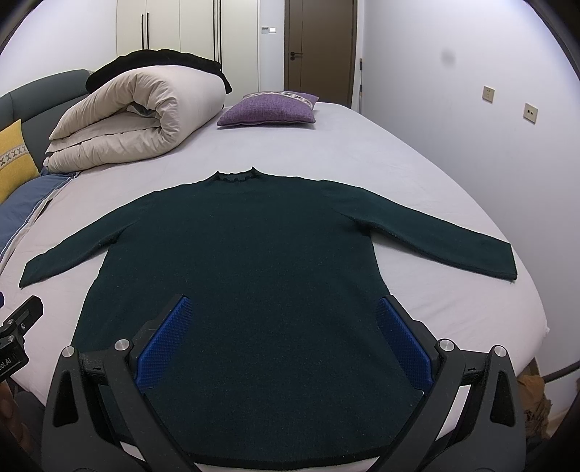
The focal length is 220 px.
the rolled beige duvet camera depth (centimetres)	61
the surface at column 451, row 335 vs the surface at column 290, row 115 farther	surface at column 290, row 115
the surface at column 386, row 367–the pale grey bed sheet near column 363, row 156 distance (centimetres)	66
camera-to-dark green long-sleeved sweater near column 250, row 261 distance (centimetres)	32
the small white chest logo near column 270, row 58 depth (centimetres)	Can't see any small white chest logo.
